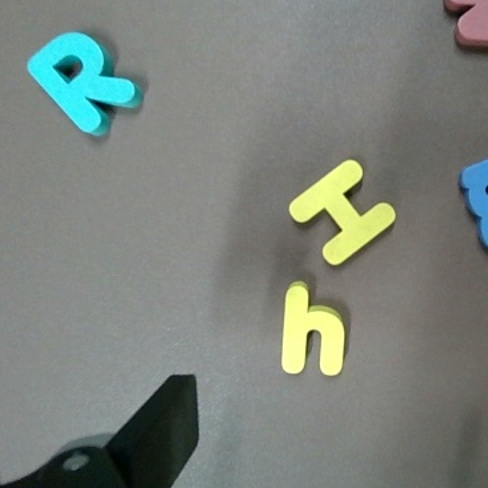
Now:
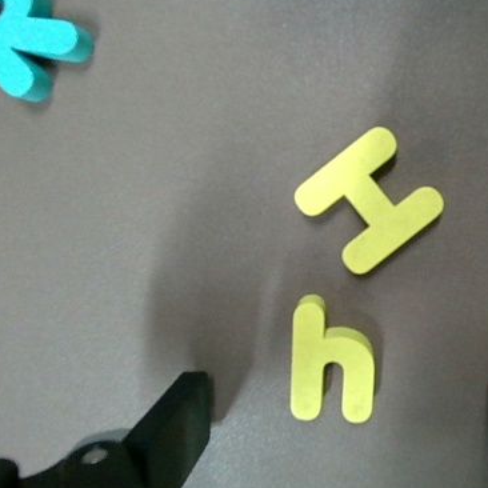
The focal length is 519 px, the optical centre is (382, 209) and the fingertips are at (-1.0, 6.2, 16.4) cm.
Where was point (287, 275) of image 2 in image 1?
[281, 266]
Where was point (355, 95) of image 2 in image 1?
[333, 136]
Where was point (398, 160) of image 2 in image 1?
[363, 183]
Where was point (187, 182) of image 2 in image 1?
[208, 196]
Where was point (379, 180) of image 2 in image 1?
[350, 197]
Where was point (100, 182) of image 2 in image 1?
[143, 195]
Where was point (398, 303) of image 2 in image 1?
[362, 287]
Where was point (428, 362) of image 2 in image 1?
[384, 331]
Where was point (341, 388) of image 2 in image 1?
[319, 350]
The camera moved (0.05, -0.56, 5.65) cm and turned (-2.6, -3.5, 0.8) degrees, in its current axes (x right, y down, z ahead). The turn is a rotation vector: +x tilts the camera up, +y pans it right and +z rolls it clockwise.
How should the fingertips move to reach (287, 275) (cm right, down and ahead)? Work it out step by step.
Same point in image 1: (281, 266)
Lens distortion: small
Without the rotation = (281, 266) rotated by (2.6, 3.5, -0.8) degrees = (315, 243)
Disparity in y = 243 - 275 = -32 px
Pixels from centre = 243 - 209 = 34 px
Depth = (focal length * move down - pixels from centre * move ahead) / disparity = (519 * (-0.56) - 34 * 5.65) / (-32) = (-290.64 - 192.1) / (-32) = -482.74 / (-32) = 15.1 cm
Right of the camera = (x - centre x) * depth / focal length = (287 - 382) * 15.1 / 519 = -2.8 cm
Down from the camera = (y - centre y) * depth / focal length = (275 - 209) * 15.1 / 519 = 1.9 cm
From the fingertips = (right, down, depth) - fingertips = (-2.8, 1.9, 15.1) - (-1.0, 6.2, 16.4) = (-1.8, -4.3, -1.3) cm
Would closing now pinch that exact spot? no
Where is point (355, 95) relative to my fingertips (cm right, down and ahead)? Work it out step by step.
Same point in image 1: (333, 136)
Lens distortion: small
Without the rotation = (333, 136) rotated by (2.6, 3.5, -0.8) degrees = (363, 113)
Disparity in y = 113 - 95 = 18 px
Pixels from centre = 113 - 209 = -96 px
Depth = (focal length * move down - pixels from centre * move ahead) / disparity = (519 * (-0.56) - (-96) * 5.65) / 18 = (-290.64 - (-542.4)) / 18 = 251.76 / 18 = 14.0 cm
Right of the camera = (x - centre x) * depth / focal length = (355 - 382) * 14.0 / 519 = -0.7 cm
Down from the camera = (y - centre y) * depth / focal length = (95 - 209) * 14.0 / 519 = -3.1 cm
From the fingertips = (right, down, depth) - fingertips = (-0.7, -3.1, 14.0) - (-1.0, 6.2, 16.4) = (0.3, -9.3, -2.4) cm
Would closing now pinch that exact spot? no
